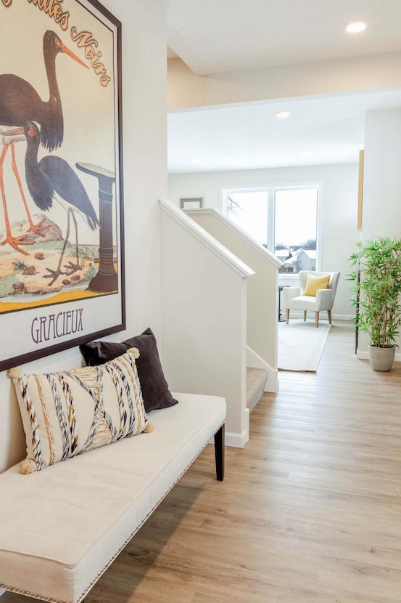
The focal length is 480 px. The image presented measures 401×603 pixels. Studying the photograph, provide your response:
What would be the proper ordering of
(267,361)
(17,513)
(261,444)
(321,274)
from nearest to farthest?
1. (17,513)
2. (261,444)
3. (267,361)
4. (321,274)

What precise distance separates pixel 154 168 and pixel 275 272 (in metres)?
1.53

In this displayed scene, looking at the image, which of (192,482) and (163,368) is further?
(163,368)

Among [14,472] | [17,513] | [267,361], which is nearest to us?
[17,513]

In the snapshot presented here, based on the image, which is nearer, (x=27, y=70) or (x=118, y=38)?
(x=27, y=70)

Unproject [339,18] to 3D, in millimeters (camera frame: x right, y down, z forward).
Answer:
(883, -1792, 3002)

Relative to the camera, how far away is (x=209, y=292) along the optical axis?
9.25 ft

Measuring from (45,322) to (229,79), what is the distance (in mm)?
2970

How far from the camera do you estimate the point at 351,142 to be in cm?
629

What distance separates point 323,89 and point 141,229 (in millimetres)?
2098

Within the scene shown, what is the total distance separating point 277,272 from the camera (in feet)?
13.1

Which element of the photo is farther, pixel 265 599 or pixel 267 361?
pixel 267 361

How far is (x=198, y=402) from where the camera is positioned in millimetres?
2374

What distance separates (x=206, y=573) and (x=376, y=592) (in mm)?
606

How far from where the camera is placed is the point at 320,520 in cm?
214

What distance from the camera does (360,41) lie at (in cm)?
335

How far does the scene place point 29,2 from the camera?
1690 mm

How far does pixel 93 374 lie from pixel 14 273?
1.70 feet

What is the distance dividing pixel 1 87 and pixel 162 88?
1.54 meters

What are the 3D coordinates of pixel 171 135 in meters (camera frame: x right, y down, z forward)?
(-0.36, -2.06, 5.89)

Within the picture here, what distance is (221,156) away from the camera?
284 inches

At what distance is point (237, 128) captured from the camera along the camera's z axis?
5.50m

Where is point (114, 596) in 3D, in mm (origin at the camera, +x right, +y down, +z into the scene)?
(-300, 1023, 1670)
